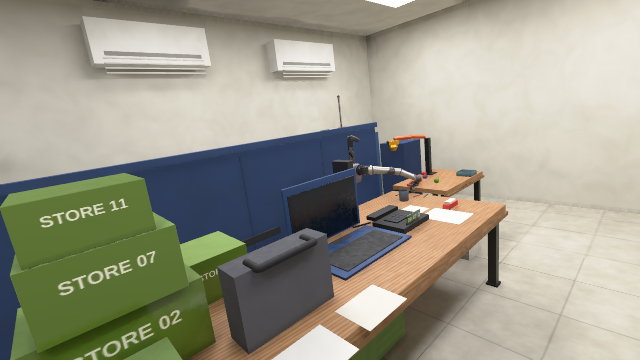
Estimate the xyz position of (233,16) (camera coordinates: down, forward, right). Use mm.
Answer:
(-2292, 4254, -1213)

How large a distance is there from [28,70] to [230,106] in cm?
211.6

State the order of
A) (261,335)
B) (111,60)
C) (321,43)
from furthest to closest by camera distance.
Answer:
(321,43)
(111,60)
(261,335)

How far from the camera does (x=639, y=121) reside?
3723 mm

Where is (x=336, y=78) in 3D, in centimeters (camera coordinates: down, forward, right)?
(-194.1, 580.5, 31.6)

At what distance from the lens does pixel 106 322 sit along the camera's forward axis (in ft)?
3.495

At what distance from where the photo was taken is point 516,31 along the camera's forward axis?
173.78 inches

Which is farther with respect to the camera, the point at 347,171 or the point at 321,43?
the point at 321,43

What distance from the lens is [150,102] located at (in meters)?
3.708

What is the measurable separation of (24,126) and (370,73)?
5513mm

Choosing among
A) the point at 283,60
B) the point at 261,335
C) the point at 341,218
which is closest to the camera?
the point at 261,335

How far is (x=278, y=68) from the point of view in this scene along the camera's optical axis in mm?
4617

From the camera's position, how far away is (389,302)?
1514 millimetres

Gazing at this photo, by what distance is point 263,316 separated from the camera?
1320 millimetres

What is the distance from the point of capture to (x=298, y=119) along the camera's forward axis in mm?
5262

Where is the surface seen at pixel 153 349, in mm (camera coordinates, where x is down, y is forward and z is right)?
(628, 1124, -617)

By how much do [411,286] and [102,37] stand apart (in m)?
3.747

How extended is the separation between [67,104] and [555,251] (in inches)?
212.80

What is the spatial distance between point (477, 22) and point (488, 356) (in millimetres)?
4737

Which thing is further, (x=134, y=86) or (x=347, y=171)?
(x=134, y=86)

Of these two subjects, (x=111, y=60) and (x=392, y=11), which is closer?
(x=111, y=60)

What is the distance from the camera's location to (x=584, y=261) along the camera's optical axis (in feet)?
9.855

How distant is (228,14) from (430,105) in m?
3.707
